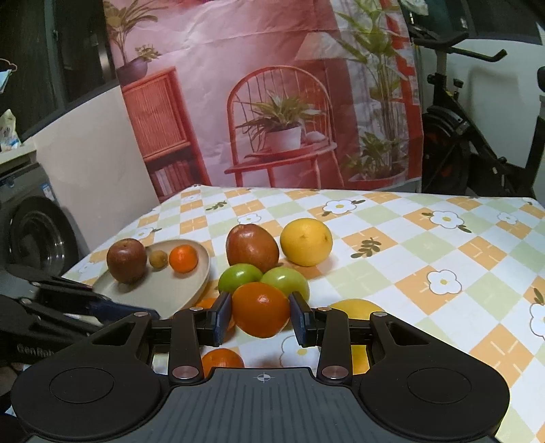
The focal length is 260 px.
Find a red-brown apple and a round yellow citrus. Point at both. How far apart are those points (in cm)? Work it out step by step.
Red-brown apple: pixel (252, 246), depth ≈ 27.6 cm
Round yellow citrus: pixel (305, 241), depth ≈ 26.5 cm
Gap in the image plane ≈ 5.7 cm
Depth gap = 27.6 - 26.5 = 1.1 cm
Distance = sqrt(gap in the image plane^2 + depth gap^2) = sqrt(5.7^2 + 1.1^2) = 5.8 cm
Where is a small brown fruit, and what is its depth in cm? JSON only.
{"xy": [158, 258], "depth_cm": 35.1}
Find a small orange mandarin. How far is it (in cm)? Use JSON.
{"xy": [183, 258], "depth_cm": 32.3}
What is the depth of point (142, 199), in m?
1.182
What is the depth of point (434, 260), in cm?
24.5
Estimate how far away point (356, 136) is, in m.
0.959
